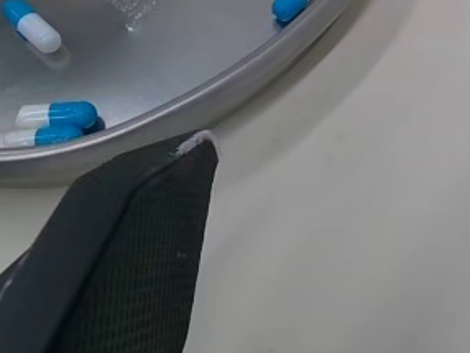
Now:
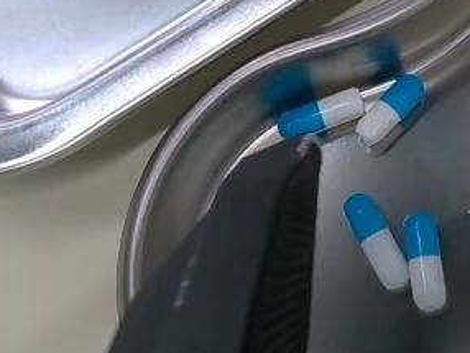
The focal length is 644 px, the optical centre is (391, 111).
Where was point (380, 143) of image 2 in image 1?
out of view
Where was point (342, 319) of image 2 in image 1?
[10, 77]
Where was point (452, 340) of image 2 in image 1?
[101, 74]
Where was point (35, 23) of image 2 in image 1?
out of view
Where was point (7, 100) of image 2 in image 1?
out of view
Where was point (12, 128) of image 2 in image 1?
out of view
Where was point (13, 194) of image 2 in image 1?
out of view
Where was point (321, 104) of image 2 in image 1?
out of view
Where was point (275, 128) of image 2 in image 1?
out of view
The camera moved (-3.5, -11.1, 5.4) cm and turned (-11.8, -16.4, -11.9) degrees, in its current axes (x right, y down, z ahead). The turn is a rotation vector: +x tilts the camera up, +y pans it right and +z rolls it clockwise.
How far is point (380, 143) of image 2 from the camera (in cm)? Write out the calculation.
In image 1: out of view, so can't triangulate
Estimated depth ≈ 15.6 cm
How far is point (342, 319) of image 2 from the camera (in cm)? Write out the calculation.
In image 1: (10, 77)
Lens distortion: small
With the camera's turn undone = (10, 77) rotated by (11.8, 16.4, 11.9) degrees = (244, -103)
Parallax in y = -103 - 319 = -422 px
Pixels from centre = -103 - 111 = -214 px
Depth = (focal length · move down - pixels from centre · move ahead) / parallax = (644 · (-11.1) - (-214) · 5.4) / (-422) = (-7148.4 - (-1155.6)) / (-422) = -5992.8 / (-422) = 14.2 cm
